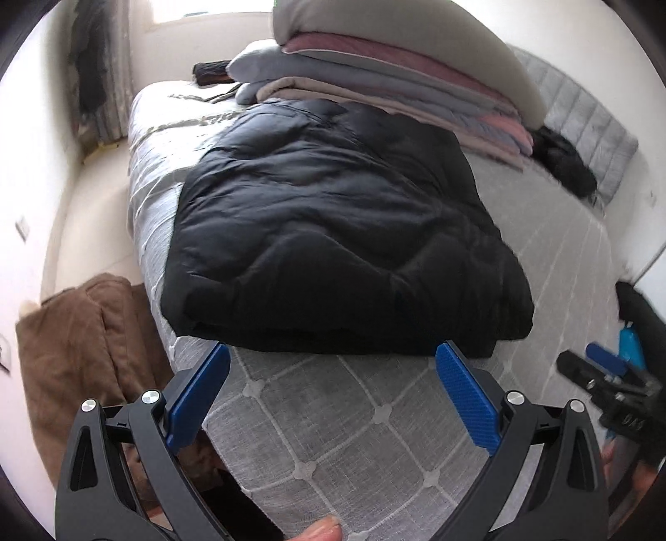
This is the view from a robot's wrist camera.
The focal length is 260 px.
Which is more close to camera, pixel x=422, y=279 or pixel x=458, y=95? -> Pixel x=422, y=279.
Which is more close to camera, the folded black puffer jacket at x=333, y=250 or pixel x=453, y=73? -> The folded black puffer jacket at x=333, y=250.
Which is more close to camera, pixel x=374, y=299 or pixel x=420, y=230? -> Pixel x=374, y=299.
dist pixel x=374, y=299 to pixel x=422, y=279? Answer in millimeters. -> 30 mm.
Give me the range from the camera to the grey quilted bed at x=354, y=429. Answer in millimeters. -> 141 mm.
